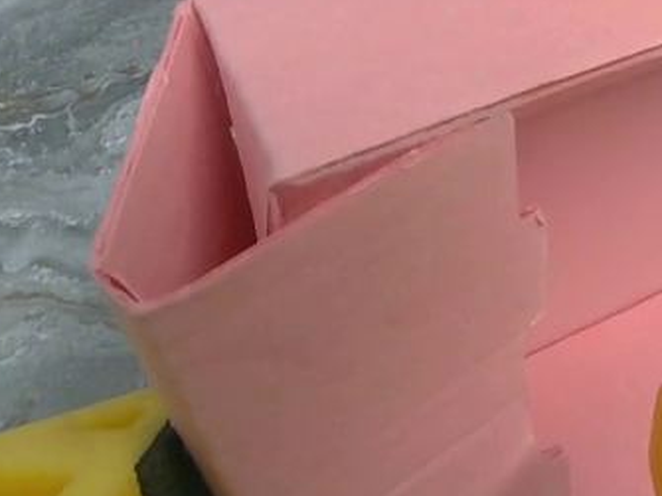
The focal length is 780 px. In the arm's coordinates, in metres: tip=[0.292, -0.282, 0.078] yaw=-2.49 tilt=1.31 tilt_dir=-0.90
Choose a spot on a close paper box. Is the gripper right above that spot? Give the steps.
Close paper box: at (496, 168)
Going straight down, the gripper lands at: (431, 427)
Gap right in the picture ≈ 0.009 m
Gap up in the picture ≈ 0.006 m
Picture right, in the arm's axes = (cos(yaw), sin(yaw)) = (cos(-2.49), sin(-2.49)) = (-0.795, -0.606)
Picture up, in the arm's axes = (-sin(yaw), cos(yaw)) = (0.606, -0.795)
Move = gap right · picture right + gap up · picture up = 0.009 · (-0.795, -0.606) + 0.006 · (0.606, -0.795) = (-0.004, -0.010) m
New position = tip + move = (0.292, -0.282) + (-0.004, -0.010) = (0.288, -0.292) m
Length of the move = √((-0.004)² + (-0.010)²) = 0.011 m
Lined up (within 0.02 m)? 0.011 < 0.02, so yes
